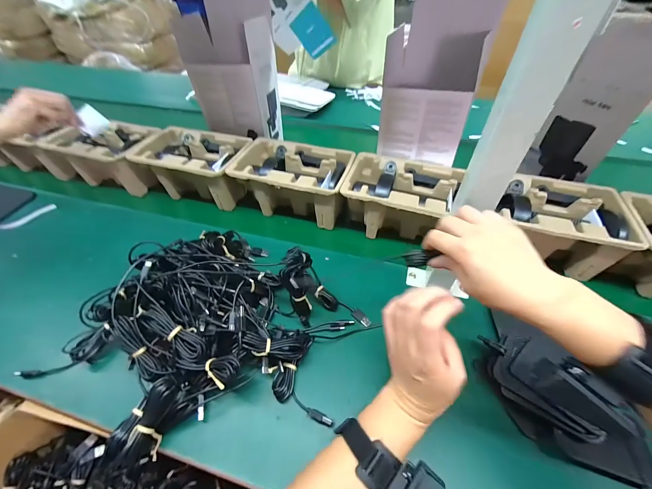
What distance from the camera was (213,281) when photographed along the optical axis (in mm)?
402

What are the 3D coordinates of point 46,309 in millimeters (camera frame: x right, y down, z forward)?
(-543, 125, 541)

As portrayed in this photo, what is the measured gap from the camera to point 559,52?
0.222 meters

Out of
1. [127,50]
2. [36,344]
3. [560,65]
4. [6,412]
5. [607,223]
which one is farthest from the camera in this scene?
[127,50]

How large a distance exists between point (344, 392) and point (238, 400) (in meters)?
0.139

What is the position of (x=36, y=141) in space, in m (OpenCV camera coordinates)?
(-0.640, -0.227, 0.615)

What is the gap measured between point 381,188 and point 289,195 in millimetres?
195

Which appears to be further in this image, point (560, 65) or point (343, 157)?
point (343, 157)

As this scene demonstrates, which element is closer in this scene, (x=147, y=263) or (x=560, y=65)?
(x=560, y=65)

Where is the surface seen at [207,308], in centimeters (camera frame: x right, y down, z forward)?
(-16.1, 8.6, 37.9)

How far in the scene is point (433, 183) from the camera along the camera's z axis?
21.19 inches

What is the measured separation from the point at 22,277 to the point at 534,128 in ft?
2.762

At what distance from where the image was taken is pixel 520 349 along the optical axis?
0.368 meters

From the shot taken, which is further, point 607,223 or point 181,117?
point 181,117

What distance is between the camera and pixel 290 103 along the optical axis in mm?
880

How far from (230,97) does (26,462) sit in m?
0.721

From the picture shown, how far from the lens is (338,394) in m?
0.361

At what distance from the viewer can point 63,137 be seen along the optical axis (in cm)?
61.9

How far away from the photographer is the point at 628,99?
0.441 metres

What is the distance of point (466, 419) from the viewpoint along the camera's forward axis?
371 mm

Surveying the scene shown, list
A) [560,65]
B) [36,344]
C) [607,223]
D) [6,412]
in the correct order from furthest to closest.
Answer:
[36,344] → [607,223] → [6,412] → [560,65]

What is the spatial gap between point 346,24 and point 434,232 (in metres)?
0.945

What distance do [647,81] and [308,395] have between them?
2.200 feet
